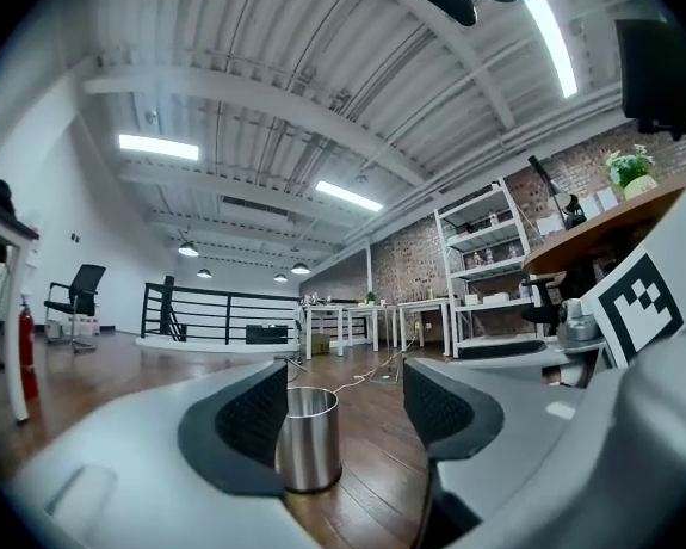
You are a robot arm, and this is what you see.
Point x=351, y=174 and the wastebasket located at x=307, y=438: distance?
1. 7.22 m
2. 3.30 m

2

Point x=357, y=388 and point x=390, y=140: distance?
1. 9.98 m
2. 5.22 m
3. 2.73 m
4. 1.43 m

3

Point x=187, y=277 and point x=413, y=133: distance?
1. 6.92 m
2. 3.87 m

1

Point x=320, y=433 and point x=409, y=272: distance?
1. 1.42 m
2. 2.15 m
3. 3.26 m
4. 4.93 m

3

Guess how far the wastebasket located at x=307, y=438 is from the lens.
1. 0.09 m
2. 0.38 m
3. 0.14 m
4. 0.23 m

2

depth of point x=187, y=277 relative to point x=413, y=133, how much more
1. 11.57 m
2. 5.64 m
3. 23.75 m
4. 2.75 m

4

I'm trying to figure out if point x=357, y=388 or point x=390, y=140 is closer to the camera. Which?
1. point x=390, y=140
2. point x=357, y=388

2

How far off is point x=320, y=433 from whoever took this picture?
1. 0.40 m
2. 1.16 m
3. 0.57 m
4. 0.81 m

1

